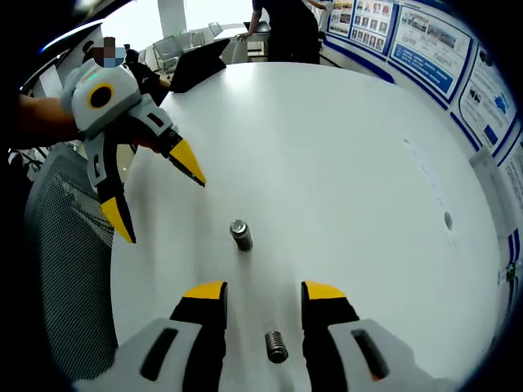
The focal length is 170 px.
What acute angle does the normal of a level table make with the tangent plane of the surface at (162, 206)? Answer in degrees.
90
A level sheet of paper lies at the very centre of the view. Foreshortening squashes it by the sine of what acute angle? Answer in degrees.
60
